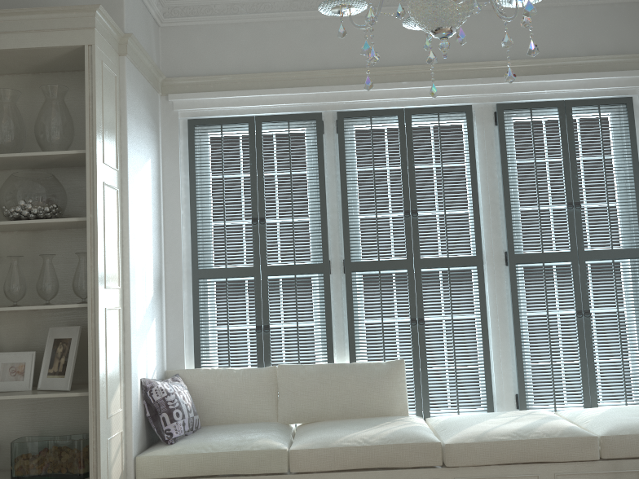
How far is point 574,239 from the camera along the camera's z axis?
4.51 m

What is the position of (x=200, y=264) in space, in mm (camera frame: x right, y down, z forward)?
(-743, 155, 4535)

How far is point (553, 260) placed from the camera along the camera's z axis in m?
4.50

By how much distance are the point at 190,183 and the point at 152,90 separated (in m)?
0.62

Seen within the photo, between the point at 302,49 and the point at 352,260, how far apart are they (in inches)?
55.4

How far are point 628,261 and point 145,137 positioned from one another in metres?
3.04

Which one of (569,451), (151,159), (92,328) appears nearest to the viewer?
(92,328)

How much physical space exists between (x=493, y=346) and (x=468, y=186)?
1008 millimetres

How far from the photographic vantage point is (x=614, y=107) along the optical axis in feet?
15.2

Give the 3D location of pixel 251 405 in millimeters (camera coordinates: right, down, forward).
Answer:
(-404, 982, 4325)

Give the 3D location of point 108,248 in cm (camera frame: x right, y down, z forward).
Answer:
(-103, 5, 354)

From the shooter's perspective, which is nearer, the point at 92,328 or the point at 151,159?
the point at 92,328

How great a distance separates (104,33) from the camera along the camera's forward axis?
3.60 m

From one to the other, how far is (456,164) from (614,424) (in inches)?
70.4

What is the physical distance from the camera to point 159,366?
170 inches

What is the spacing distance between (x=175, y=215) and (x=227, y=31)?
49.2 inches

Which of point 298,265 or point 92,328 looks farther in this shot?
point 298,265

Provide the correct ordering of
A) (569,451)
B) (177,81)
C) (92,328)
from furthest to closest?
(177,81), (569,451), (92,328)

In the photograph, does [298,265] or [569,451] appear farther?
[298,265]

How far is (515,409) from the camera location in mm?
4495

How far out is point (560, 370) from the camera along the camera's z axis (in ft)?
14.6

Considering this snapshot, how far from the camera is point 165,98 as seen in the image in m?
4.64

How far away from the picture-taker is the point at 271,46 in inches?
183
